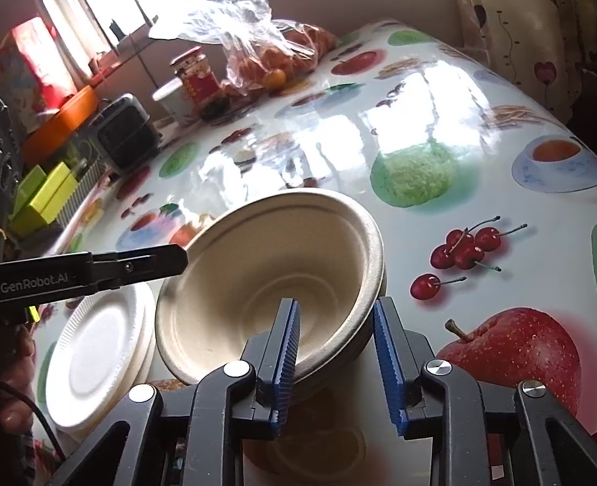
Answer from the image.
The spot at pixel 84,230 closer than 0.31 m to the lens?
no

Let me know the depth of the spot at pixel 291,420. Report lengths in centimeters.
The depth is 16.1 cm.

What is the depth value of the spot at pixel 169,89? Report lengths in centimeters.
53.5 cm or so.

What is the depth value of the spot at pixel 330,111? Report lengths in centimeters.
Somewhere near 37.1 cm.

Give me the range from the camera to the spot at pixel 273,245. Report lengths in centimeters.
20.2 cm.

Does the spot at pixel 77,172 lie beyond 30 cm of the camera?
yes

